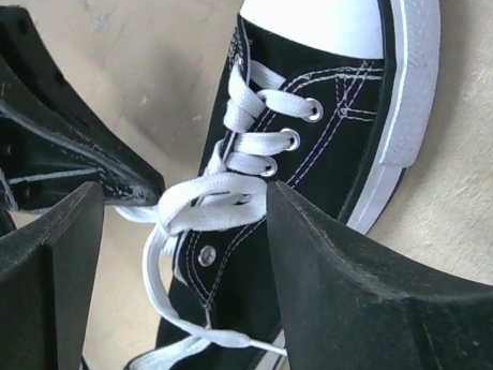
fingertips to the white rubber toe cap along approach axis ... 6.4 centimetres
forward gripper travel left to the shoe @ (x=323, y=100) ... 3.8 centimetres
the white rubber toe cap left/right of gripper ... right
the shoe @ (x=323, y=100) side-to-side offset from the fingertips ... right: 5.1 centimetres
